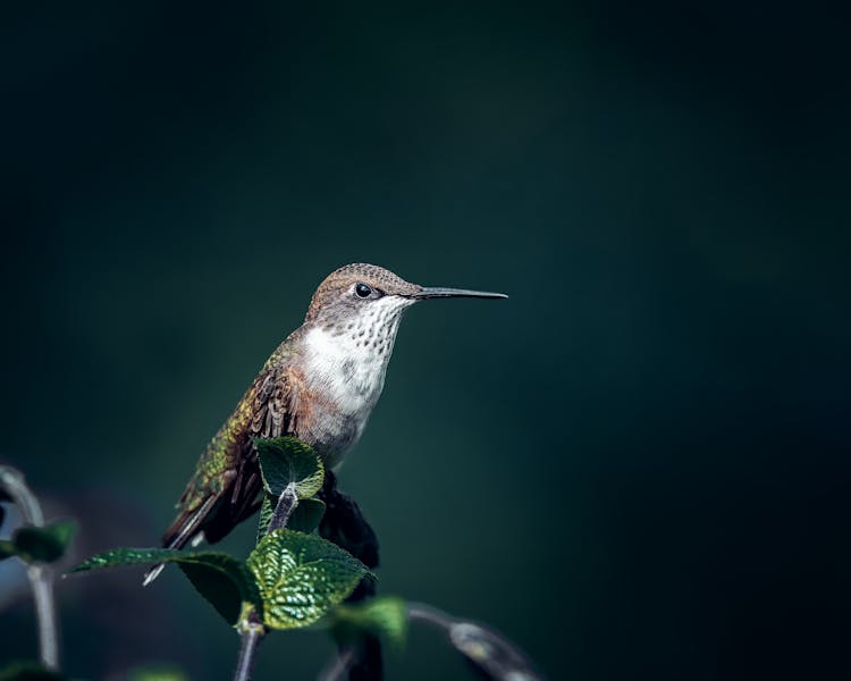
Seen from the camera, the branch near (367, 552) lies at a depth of 245 millimetres.
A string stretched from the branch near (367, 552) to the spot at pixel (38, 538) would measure 77 millimetres.
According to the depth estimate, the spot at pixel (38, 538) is 180 millimetres from the camera.
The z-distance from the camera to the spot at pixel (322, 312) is 329 millimetres.
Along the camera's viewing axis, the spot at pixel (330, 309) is 328 millimetres out.
